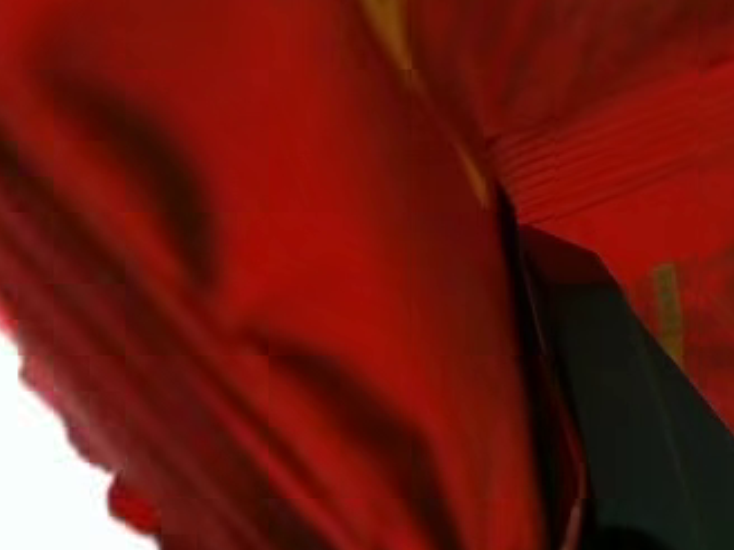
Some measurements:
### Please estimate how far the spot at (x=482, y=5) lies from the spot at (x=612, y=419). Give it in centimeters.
It's about 4.5 centimeters.

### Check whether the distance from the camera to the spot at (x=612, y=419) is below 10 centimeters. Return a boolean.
True

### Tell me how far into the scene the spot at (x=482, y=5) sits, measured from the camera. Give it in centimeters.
About 8.9 centimeters.

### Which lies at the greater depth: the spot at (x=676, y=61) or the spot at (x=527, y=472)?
I'd go with the spot at (x=676, y=61).

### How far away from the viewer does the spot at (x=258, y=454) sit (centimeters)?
I'd say 6.8 centimeters.

